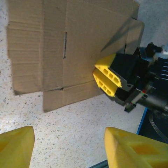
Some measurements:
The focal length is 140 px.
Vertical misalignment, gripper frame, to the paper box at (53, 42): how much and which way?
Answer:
up 36 mm
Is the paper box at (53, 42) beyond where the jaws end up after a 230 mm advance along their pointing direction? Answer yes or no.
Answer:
no
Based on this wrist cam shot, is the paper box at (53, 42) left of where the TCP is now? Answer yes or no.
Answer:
yes
